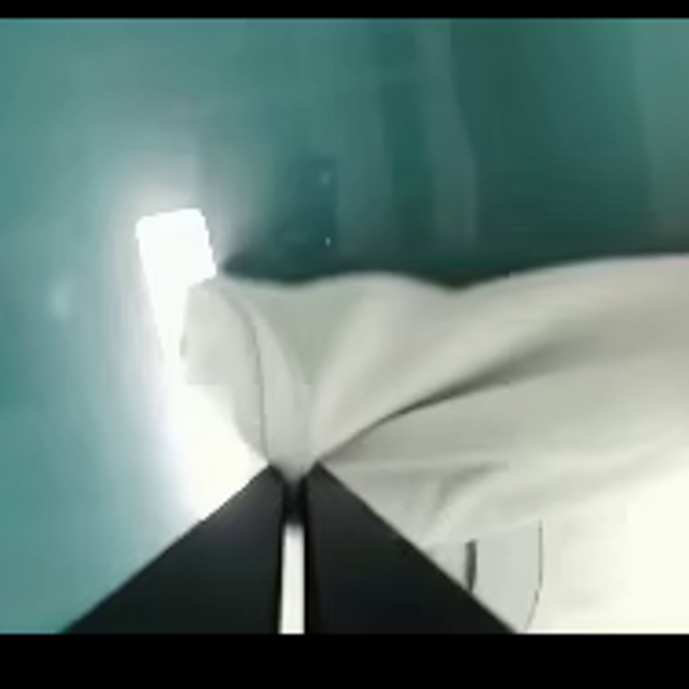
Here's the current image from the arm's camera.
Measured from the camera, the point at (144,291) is 28.3 cm away.
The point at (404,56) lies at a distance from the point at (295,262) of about 7.3 cm.
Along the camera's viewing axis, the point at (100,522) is 29.4 cm out.
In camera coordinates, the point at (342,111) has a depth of 27.7 cm.
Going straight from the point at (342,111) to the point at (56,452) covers 14.6 cm.
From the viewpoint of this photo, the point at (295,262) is 28.2 cm away.
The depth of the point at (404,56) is 27.5 cm.
